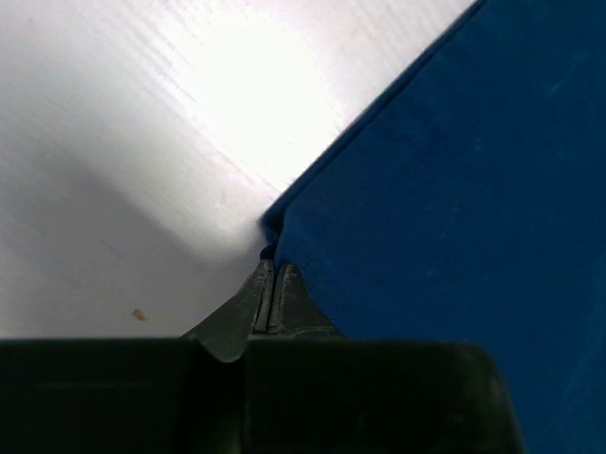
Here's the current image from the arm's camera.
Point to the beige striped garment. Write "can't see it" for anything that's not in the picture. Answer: can't see it
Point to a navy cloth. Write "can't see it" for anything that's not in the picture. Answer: (465, 182)
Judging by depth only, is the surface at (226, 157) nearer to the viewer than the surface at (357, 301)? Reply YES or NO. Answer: YES
